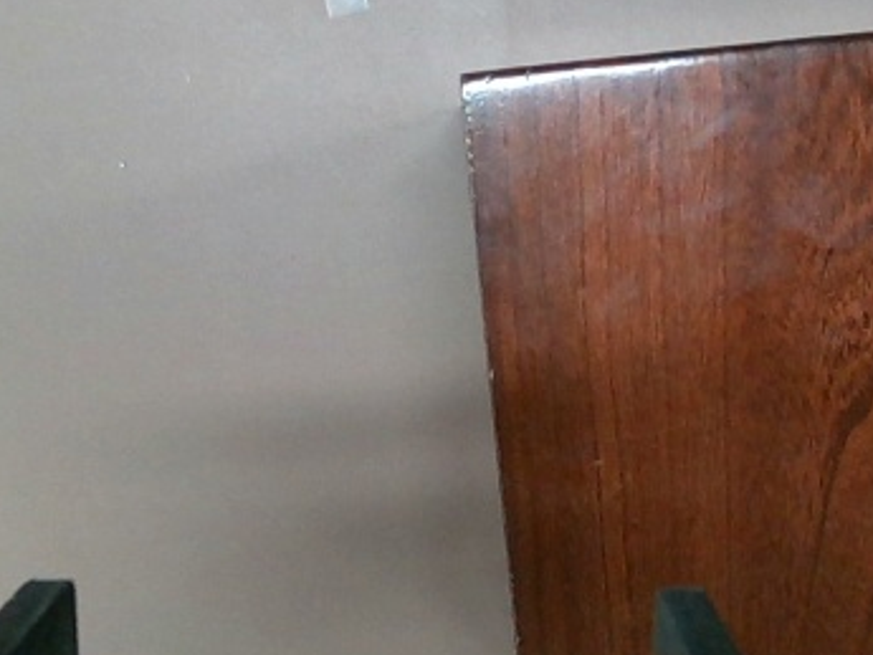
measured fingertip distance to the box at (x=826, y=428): 26.1 centimetres
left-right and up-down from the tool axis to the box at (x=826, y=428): right 16.0 centimetres, then down 2.8 centimetres
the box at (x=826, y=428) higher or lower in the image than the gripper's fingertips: higher
